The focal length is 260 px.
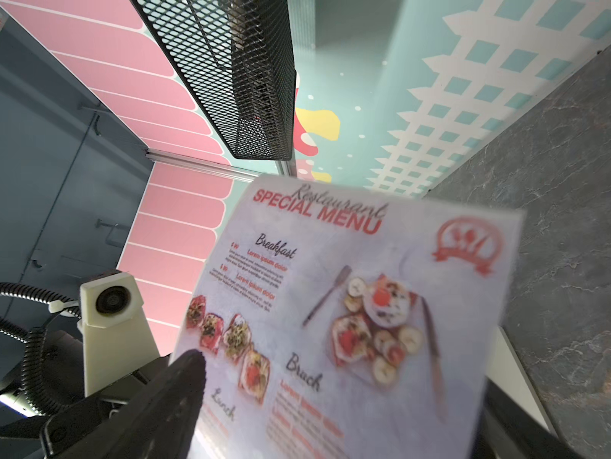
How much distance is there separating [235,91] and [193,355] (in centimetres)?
24.0

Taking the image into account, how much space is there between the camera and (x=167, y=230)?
93.9cm

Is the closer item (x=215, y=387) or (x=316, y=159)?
(x=215, y=387)

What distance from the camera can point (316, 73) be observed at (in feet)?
1.452

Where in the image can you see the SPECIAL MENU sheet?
(356,310)

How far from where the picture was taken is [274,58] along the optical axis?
23.3 centimetres

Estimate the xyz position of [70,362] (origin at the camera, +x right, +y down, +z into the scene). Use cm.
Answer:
(-20.3, 10.7, 23.8)

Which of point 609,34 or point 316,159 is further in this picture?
point 316,159

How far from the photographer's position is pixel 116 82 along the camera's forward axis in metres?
0.638

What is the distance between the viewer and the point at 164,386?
0.248 ft

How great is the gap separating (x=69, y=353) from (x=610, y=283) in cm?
47.7

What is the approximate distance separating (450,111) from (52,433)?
0.589 metres

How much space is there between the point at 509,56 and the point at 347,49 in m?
0.225

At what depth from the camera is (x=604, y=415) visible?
0.198 metres

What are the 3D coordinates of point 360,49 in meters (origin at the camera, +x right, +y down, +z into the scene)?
(0.084, -0.253, 0.377)

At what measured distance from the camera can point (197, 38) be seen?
0.210m

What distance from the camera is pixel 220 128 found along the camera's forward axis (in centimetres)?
31.3

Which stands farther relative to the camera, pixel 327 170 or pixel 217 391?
pixel 327 170
